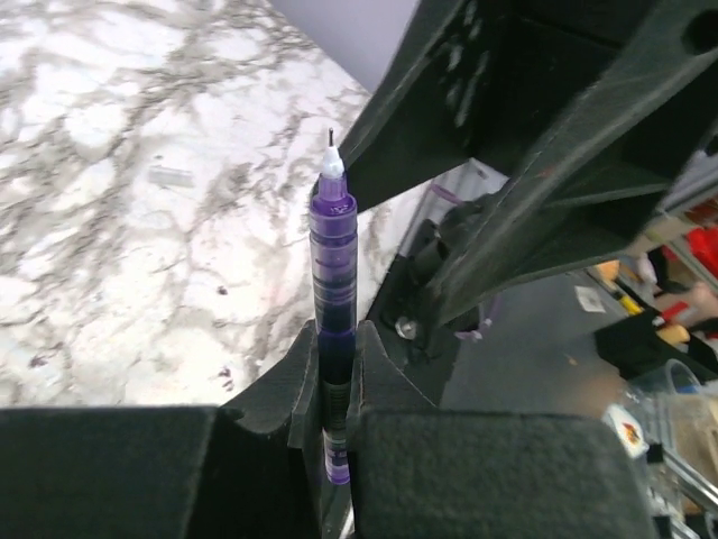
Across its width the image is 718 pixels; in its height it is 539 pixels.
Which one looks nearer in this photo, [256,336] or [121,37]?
[256,336]

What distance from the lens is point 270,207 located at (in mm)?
495

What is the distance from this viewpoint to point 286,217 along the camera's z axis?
0.50 meters

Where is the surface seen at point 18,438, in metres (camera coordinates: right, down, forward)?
(-0.026, 0.012, 0.032)

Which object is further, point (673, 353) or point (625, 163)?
point (673, 353)

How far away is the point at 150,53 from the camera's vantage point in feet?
1.64

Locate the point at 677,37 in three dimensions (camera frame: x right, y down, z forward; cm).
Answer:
(6.6, -5.0, 9.2)

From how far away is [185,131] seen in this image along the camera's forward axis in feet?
1.56

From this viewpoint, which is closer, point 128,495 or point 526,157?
point 128,495

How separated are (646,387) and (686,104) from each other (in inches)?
29.62

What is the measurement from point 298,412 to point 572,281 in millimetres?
822

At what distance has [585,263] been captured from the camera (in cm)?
13.0

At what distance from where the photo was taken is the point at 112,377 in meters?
0.34

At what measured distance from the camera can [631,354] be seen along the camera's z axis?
0.70 m

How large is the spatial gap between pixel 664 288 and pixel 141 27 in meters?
1.69

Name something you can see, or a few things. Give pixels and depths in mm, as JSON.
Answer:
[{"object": "purple-blue pen", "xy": [333, 270], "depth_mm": 92}]

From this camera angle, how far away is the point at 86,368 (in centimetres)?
32.9
